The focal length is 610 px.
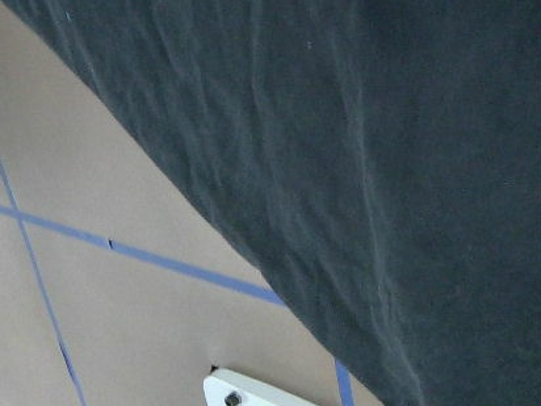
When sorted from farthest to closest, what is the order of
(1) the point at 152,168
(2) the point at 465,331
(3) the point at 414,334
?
(1) the point at 152,168, (3) the point at 414,334, (2) the point at 465,331

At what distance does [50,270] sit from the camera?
2.027ft

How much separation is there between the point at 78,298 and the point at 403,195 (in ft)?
1.353

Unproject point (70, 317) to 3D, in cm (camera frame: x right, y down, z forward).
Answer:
(-20.2, 11.6, 63.4)

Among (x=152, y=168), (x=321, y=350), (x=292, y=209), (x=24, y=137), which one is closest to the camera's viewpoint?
(x=292, y=209)

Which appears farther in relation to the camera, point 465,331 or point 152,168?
point 152,168

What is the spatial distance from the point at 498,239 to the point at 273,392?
0.229 metres

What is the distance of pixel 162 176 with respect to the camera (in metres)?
0.425

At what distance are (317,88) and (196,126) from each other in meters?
0.100

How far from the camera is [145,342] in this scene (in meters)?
0.543

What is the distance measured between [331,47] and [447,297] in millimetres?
134

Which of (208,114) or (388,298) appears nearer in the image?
(388,298)

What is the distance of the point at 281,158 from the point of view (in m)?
0.334

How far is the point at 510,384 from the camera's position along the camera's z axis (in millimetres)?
290

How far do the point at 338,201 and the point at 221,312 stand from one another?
16.4 centimetres

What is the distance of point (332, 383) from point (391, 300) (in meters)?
0.097

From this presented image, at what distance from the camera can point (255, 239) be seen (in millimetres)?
375

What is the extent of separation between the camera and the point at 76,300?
604mm

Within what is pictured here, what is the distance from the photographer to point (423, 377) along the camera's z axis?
1.073 feet

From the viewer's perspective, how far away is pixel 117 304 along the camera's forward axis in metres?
0.549

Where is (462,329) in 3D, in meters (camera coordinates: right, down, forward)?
(0.095, 0.063, 0.296)

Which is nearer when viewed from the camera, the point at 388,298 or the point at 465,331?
the point at 465,331

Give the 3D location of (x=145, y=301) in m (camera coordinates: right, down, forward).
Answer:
(-0.103, 0.082, 0.513)
